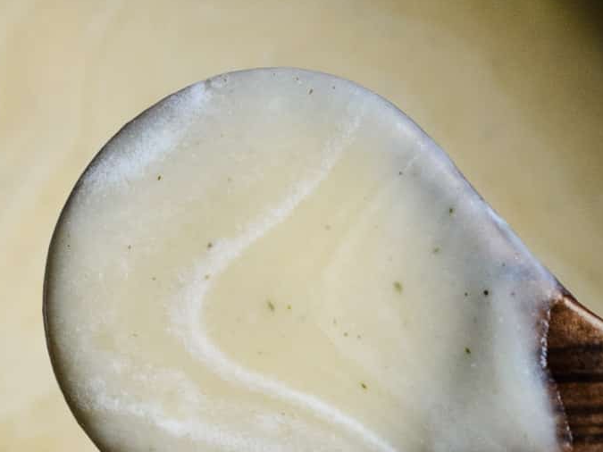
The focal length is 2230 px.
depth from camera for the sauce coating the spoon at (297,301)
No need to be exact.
Approximately 315 millimetres.
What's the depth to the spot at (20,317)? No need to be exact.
Depth: 381 millimetres.
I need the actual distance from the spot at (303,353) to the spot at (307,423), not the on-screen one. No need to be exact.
Somewhere around 10 millimetres.
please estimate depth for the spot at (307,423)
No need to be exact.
The depth is 311 millimetres.
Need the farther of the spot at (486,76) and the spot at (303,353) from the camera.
Farther: the spot at (486,76)
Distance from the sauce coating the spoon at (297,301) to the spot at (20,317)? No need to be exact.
It's about 82 millimetres.
